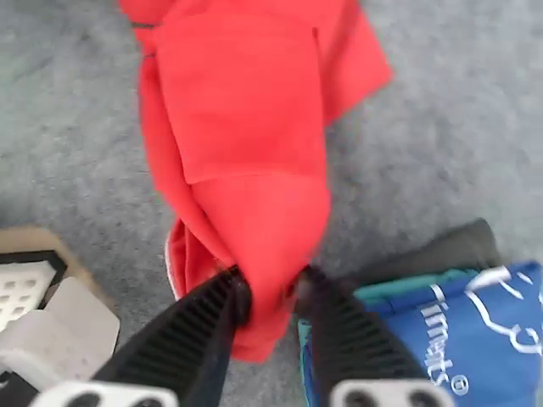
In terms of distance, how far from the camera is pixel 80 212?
0.226m

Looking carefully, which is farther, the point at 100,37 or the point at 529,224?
the point at 529,224

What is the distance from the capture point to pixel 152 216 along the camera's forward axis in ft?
0.780

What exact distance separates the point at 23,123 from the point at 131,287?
0.114m

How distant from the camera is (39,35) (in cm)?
19.8

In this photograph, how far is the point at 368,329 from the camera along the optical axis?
9.6 cm

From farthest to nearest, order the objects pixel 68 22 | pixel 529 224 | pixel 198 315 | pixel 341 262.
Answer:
pixel 529 224, pixel 341 262, pixel 68 22, pixel 198 315

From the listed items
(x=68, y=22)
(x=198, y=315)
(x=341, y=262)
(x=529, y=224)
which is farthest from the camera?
(x=529, y=224)

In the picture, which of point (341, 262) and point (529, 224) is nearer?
point (341, 262)

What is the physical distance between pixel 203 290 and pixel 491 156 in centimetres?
26.3

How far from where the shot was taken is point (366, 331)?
0.096 meters

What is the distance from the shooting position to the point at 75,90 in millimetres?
209

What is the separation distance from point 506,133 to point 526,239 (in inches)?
3.86

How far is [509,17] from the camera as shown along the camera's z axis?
262 millimetres

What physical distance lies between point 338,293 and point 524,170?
0.264 meters

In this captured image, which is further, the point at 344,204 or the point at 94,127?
the point at 344,204

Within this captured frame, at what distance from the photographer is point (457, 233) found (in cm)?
28.8

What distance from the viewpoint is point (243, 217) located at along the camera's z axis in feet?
0.423

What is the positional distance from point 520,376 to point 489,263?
8.0cm

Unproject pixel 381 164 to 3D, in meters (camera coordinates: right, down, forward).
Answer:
(0.071, -0.028, 0.268)

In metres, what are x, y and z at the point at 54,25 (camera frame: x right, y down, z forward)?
(-0.117, -0.093, 0.198)

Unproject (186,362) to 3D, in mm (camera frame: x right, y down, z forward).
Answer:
(-21, 36, 86)

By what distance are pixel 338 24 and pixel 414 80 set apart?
0.234 feet
